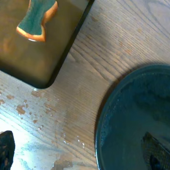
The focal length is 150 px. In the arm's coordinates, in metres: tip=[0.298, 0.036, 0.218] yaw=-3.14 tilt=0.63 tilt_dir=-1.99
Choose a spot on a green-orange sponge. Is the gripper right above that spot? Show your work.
Green-orange sponge: pixel (37, 19)
Going straight down, the gripper lands at: (45, 113)
Offset right in the image ≈ -0.026 m
Offset up in the image ≈ 0.182 m
Image right, in the arm's axes = (cos(yaw), sin(yaw)) = (cos(-3.14), sin(-3.14)) = (-1.000, -0.002)
Image up, in the arm's axes = (-sin(yaw), cos(yaw)) = (0.002, -1.000)
Move = offset right × image right + offset up × image up = -0.026 × (-1.000, -0.002) + 0.182 × (0.002, -1.000) = (0.026, -0.182) m
Target = tip + move = (0.298, 0.036) + (0.026, -0.182) = (0.324, -0.146) m
Length of the move = √(0.026² + (-0.182)²) = 0.184 m
Lined up (within 0.02 m)? 0.184 ≥ 0.02, so no
